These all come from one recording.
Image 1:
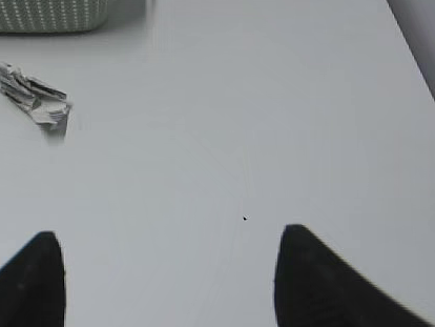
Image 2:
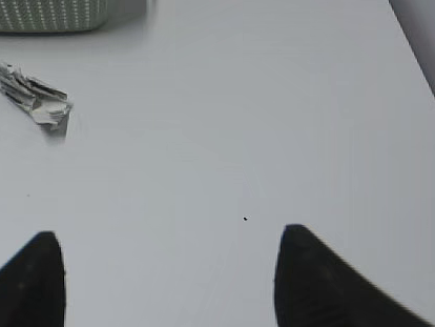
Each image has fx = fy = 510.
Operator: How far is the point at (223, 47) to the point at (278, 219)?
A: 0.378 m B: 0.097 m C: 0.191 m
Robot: C: 0.191 m
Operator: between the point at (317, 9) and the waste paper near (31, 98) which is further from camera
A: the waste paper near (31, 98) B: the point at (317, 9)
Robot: B: the point at (317, 9)
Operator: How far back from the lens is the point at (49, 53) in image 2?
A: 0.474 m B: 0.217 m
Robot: A: 0.474 m
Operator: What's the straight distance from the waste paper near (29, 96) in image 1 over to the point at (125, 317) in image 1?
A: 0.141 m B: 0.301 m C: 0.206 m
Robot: C: 0.206 m
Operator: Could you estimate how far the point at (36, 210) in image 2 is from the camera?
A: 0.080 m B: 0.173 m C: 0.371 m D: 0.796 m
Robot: C: 0.371 m
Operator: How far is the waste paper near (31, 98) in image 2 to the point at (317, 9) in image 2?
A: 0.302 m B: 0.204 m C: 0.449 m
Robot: A: 0.302 m
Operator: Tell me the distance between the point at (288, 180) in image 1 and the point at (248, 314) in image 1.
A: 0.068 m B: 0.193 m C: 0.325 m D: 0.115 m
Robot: D: 0.115 m
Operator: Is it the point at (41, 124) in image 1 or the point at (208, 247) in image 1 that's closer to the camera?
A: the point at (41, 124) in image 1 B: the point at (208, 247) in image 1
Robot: B: the point at (208, 247) in image 1
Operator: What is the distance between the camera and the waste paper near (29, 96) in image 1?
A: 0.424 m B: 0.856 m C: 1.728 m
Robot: A: 0.424 m
